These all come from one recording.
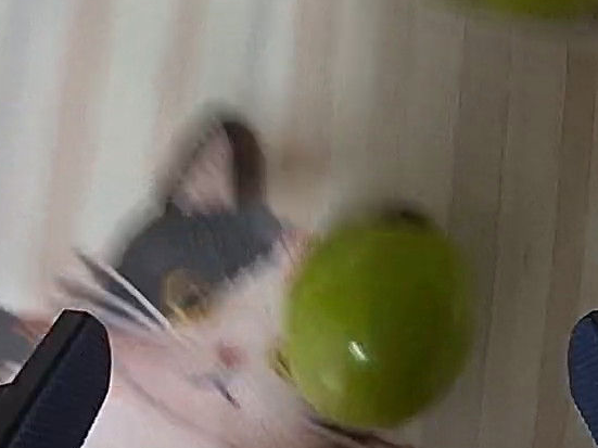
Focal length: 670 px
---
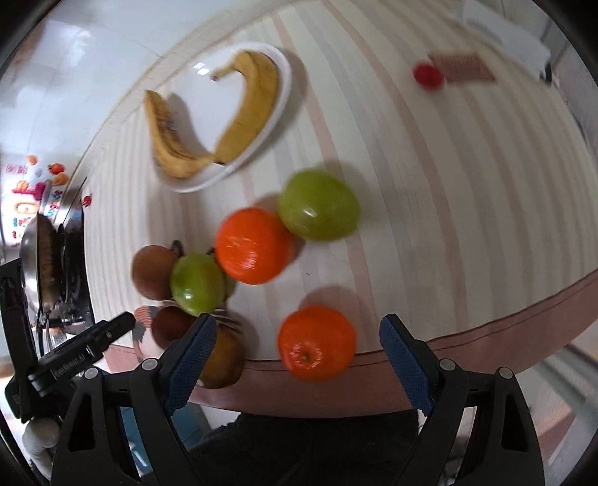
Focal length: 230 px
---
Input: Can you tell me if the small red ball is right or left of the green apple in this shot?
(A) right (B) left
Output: A
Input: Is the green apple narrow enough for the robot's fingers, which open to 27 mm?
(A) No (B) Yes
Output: A
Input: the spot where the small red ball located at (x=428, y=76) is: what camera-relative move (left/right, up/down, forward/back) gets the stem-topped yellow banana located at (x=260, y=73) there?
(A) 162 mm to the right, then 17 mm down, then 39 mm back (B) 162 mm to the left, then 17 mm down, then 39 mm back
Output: A
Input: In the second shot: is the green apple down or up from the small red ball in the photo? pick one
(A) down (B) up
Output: A
